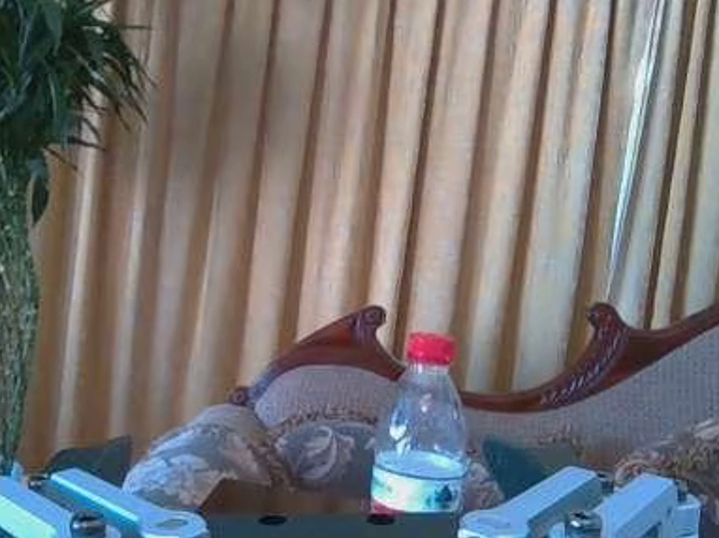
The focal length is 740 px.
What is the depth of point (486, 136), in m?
2.380
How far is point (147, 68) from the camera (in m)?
2.548
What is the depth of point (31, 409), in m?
2.622
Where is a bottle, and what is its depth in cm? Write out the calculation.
Pixel: (420, 435)
Opposite edges: (385, 422), (464, 425)
Apparent size = √((464 - 385)² + (425 - 422)²) = 79 px
Actual size ≈ 5.4 cm
Distance from the camera = focal length · actual size / apparent size = 740 · 5.4 / 79 = 50.6 cm
